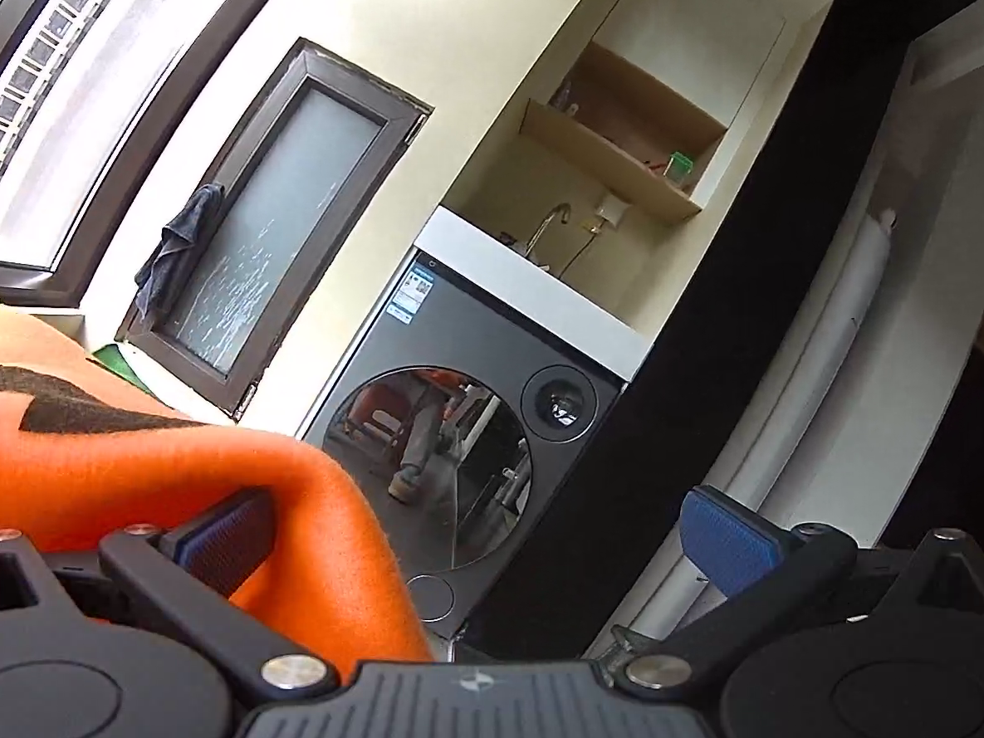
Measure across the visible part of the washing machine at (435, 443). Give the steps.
Actual size ≈ 62.6 cm
Opposite edges: (334, 377), (542, 513)
Size in the image = √((542 - 334)² + (513 - 377)²) = 249 px
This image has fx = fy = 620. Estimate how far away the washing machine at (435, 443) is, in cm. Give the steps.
Depth = focal length × actual size / size in the image = 620 × 62.6 / 249 = 155.9 cm
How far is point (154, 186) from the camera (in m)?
1.535
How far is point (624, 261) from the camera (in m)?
2.348
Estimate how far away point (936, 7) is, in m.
1.294
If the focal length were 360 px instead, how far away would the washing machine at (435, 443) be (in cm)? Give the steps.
Depth = focal length × actual size / size in the image = 360 × 62.6 / 249 = 90.5 cm
